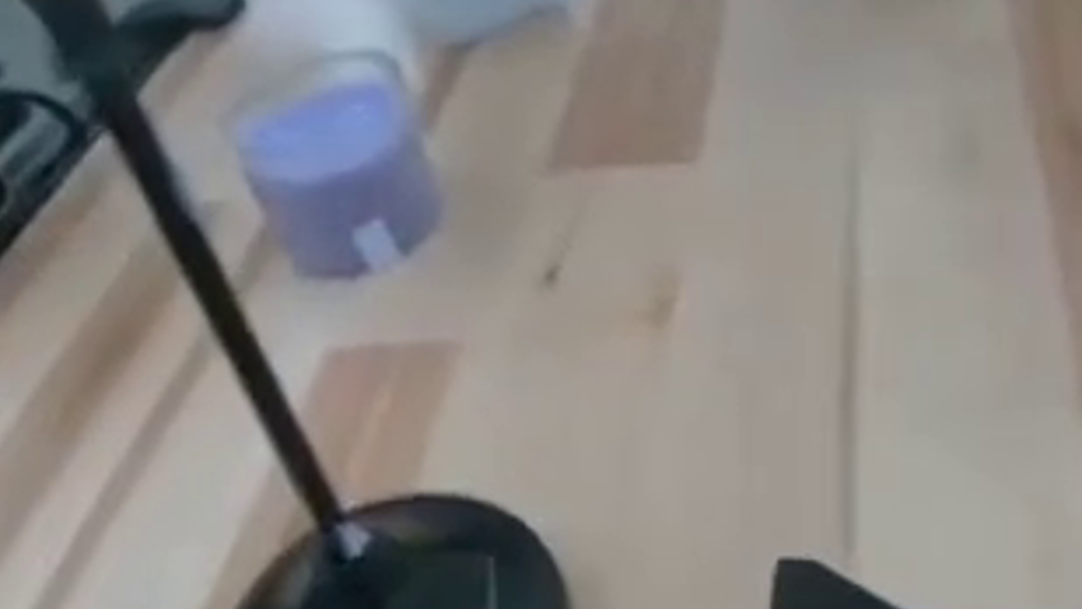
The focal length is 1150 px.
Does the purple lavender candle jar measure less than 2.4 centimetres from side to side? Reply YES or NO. NO
